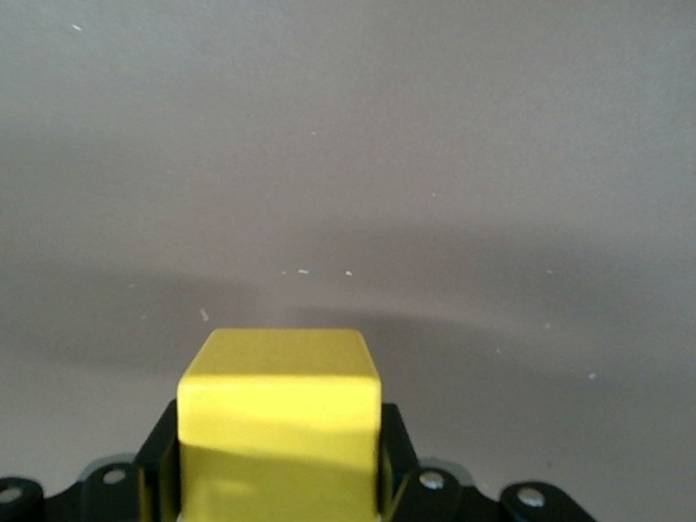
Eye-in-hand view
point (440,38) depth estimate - 22.9 centimeters
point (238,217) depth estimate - 24.9 centimeters
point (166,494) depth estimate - 13.3 centimeters
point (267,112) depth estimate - 23.7 centimeters
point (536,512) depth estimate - 10.5 centimeters
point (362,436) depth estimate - 13.6 centimeters
